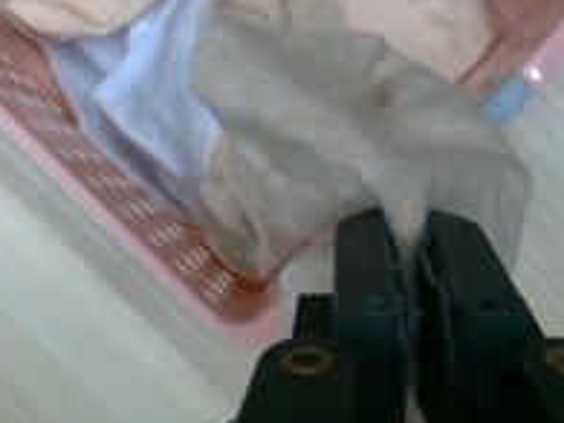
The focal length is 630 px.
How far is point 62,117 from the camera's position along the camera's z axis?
0.913 feet

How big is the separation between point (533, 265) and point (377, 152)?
0.22 metres

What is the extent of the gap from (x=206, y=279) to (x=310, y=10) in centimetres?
13.4

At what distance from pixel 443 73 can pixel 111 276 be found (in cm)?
18.7

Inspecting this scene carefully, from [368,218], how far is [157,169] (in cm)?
18.0

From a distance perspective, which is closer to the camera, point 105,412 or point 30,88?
point 30,88

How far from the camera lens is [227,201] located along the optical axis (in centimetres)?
28.0

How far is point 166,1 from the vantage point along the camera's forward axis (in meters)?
0.28

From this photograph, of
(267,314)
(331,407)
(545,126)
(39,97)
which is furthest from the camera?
(545,126)

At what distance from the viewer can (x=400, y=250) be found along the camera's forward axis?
0.375 feet

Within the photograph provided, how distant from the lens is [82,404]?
31.0cm

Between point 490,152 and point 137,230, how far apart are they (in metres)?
0.13

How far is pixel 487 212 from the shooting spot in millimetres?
149

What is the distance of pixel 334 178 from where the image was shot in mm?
128

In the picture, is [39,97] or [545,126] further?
[545,126]

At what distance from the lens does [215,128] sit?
0.960 feet

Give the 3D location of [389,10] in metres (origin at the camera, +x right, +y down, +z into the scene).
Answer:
(0.052, -0.096, 0.299)

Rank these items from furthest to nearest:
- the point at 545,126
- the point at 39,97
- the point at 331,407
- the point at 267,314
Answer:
the point at 545,126, the point at 39,97, the point at 267,314, the point at 331,407

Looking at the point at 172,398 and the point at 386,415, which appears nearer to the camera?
the point at 386,415

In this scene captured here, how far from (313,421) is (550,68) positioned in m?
0.20

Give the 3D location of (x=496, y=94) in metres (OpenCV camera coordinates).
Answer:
(0.079, -0.043, 0.226)

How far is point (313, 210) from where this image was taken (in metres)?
0.13

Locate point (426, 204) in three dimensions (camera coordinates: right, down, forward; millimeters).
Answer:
(29, -1, 123)
